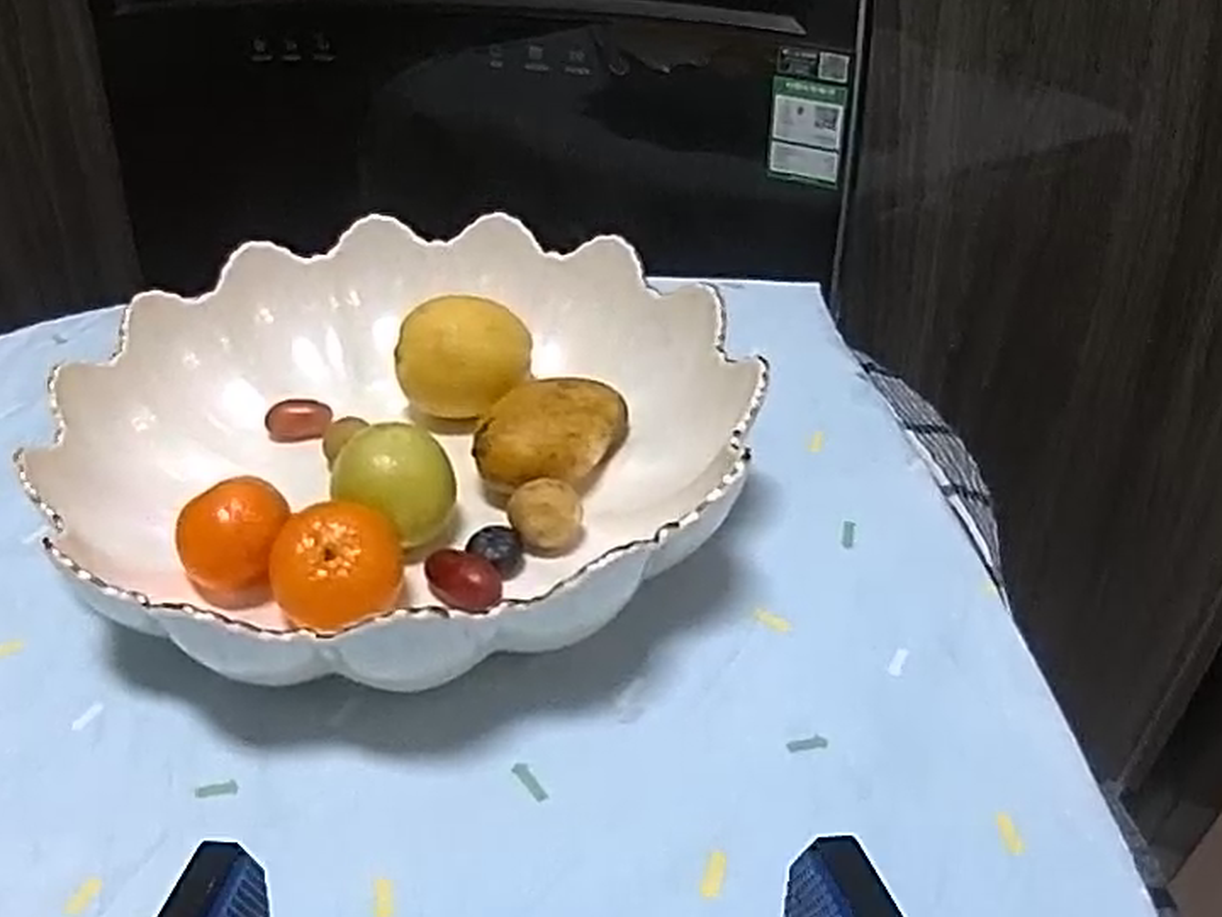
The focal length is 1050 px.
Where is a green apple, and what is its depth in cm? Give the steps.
Pixel: (394, 481)
Endpoints: (343, 440), (457, 521)
Size in the image = √((457 − 343)² + (521 − 440)²) = 140 px
Physical size ≈ 5.1 cm
Distance = focal length × physical size ÷ size in the image = 1050 × 5.1 ÷ 140 = 38.2 cm
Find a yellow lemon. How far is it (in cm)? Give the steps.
Pixel: (462, 357)
Endpoints: (396, 350), (531, 370)
Size in the image = √((531 − 396)² + (370 − 350)²) = 136 px
Physical size ≈ 5.7 cm
Distance = focal length × physical size ÷ size in the image = 1050 × 5.7 ÷ 136 = 44.0 cm
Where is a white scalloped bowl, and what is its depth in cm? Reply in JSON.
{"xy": [104, 416], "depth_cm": 40.9}
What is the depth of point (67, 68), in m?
0.722
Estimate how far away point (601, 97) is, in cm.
59.7
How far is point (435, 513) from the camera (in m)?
0.382
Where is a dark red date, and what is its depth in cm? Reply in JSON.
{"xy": [459, 578], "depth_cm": 37.0}
